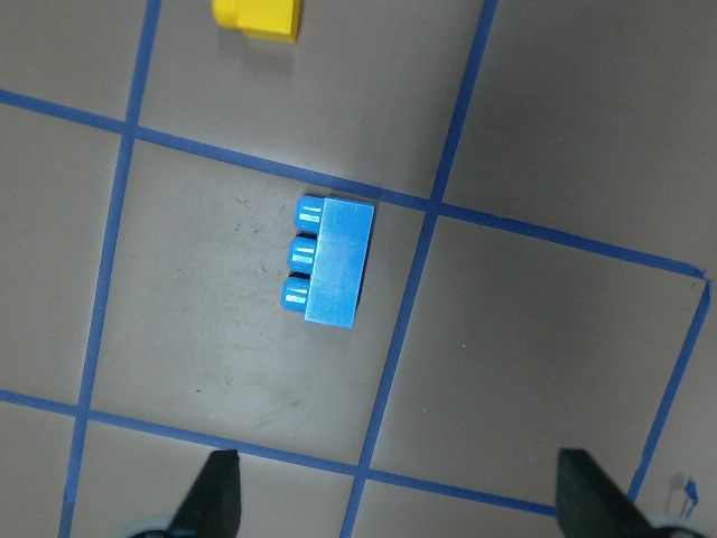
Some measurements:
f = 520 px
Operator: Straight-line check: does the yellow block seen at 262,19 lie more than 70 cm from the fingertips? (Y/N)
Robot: N
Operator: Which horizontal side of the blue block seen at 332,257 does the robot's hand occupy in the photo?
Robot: right
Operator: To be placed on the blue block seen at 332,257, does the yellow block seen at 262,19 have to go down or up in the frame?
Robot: down
